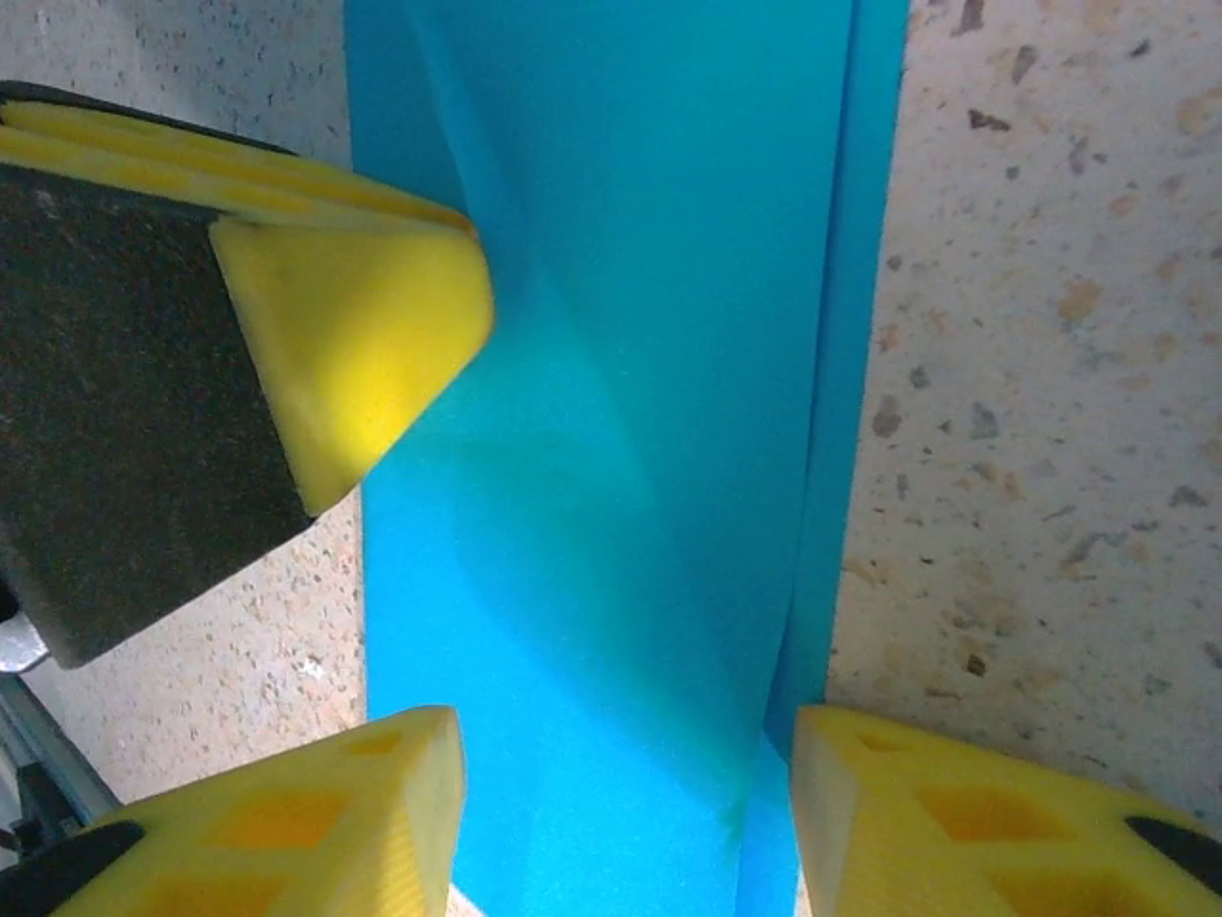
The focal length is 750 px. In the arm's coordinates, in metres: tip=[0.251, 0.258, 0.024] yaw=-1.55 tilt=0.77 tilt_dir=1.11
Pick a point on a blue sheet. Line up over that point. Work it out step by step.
Blue sheet: pixel (596, 526)
Spot straight below the gripper: (693, 703)
Error right in the picture ≈ -0.018 m
Error up in the picture ≈ 0.023 m
Picture right, in the arm's axes = (cos(yaw), sin(yaw)) = (cos(-1.55), sin(-1.55)) = (0.021, -1.000)
Picture up, in the arm's axes = (-sin(yaw), cos(yaw)) = (1.000, 0.021)
Move = error right × picture right + error up × picture up = -0.018 × (0.021, -1.000) + 0.023 × (1.000, 0.021) = (0.023, 0.018) m
New position = tip + move = (0.251, 0.258) + (0.023, 0.018) = (0.274, 0.276) m
Distance to move = √(0.023² + 0.018²) = 0.029 m
Lined up already (within 0.02 m)? 0.029 ≥ 0.02, so no
